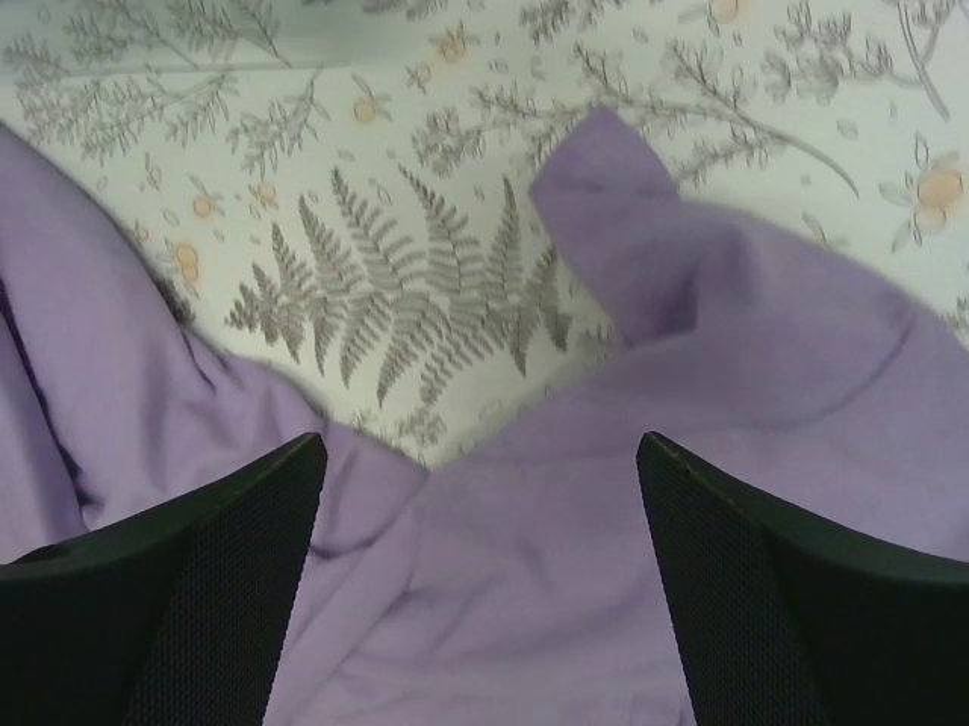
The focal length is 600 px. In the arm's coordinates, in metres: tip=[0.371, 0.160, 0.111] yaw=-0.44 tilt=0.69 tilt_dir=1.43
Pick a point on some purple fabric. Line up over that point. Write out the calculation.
Purple fabric: at (479, 593)
Where the gripper would land: (541, 365)
Offset right in the image: about -0.021 m
Offset up in the image: about -0.095 m
Image right, in the arm's axes = (cos(yaw), sin(yaw)) = (cos(-0.44), sin(-0.44)) = (0.905, -0.426)
Image up, in the arm's axes = (-sin(yaw), cos(yaw)) = (0.426, 0.905)
Move = offset right * image right + offset up * image up = -0.021 * (0.905, -0.426) + (-0.095) * (0.426, 0.905) = (-0.059, -0.077) m
Goal = tip + move = (0.371, 0.160) + (-0.059, -0.077) = (0.312, 0.083) m
Length of the move = sqrt((-0.059)^2 + (-0.077)^2) = 0.097 m
Lined up to begin with (within 0.02 m)? 0.097 >= 0.02, so no
